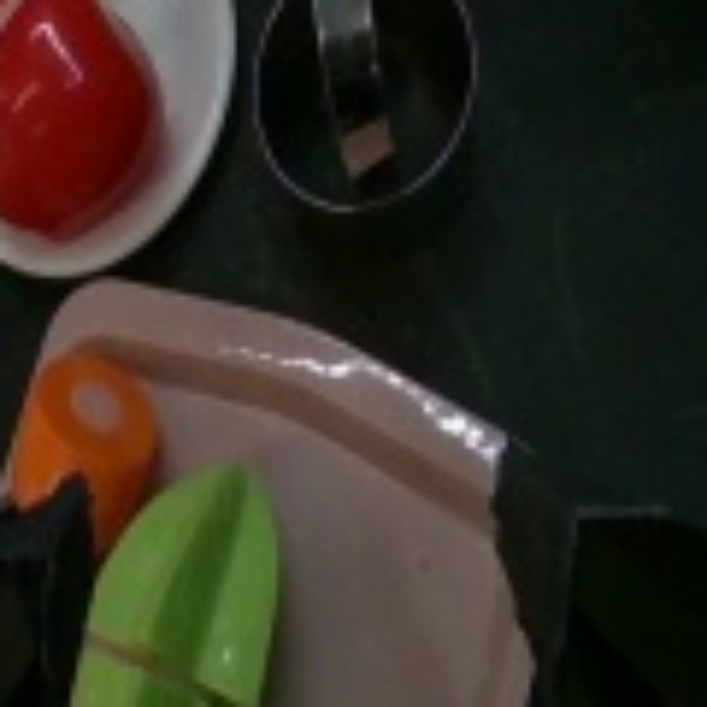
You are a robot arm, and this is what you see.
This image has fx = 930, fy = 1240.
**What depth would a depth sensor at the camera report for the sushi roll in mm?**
Not in view.

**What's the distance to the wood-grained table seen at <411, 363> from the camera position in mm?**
Not in frame.

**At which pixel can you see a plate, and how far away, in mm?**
<179, 2>, 292 mm

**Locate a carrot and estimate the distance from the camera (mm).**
<85, 415>, 249 mm

